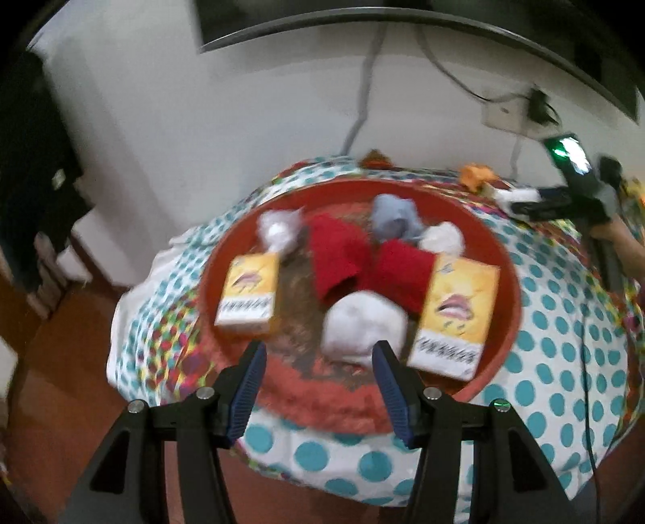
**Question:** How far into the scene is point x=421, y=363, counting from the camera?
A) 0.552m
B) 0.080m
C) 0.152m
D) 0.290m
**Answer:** C

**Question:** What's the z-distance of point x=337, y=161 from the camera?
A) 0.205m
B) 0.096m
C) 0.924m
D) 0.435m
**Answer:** D

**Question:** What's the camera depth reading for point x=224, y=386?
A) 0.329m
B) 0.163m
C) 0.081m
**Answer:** C

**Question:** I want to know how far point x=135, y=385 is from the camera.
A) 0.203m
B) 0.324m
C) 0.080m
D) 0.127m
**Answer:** B

